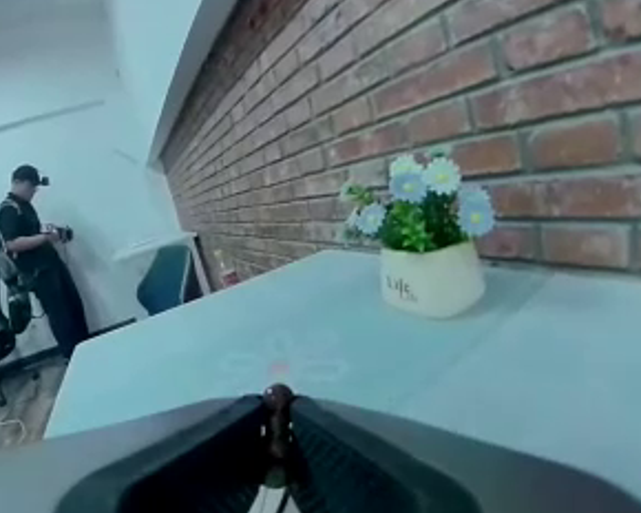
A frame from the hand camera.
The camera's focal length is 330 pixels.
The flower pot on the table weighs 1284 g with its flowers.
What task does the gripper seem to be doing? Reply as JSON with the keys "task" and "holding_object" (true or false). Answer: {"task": "moving over a table with a potted plant on it", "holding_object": false}
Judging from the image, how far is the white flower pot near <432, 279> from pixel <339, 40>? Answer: about 464 mm
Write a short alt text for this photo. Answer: Gripper above a pale table with potted flowers by a brick wall
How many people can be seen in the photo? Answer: One person
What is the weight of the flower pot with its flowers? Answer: 1284 g
